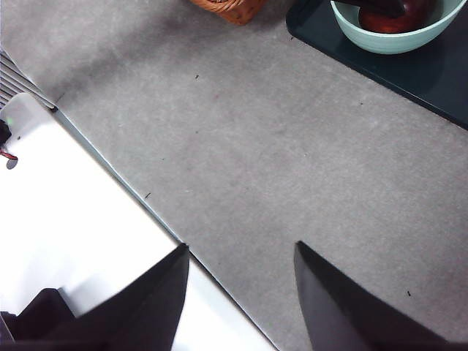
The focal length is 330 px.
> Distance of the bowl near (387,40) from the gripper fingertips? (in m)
0.255 m
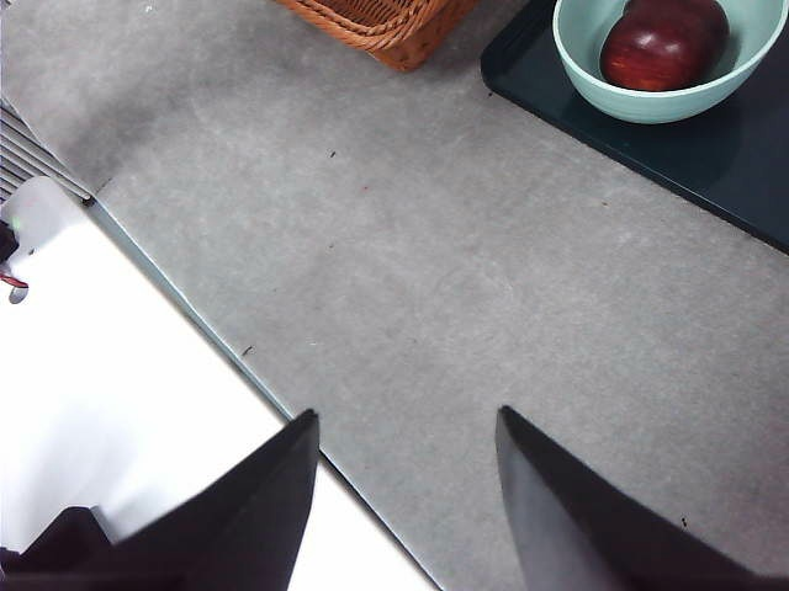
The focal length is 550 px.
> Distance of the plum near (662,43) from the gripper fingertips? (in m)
0.287 m
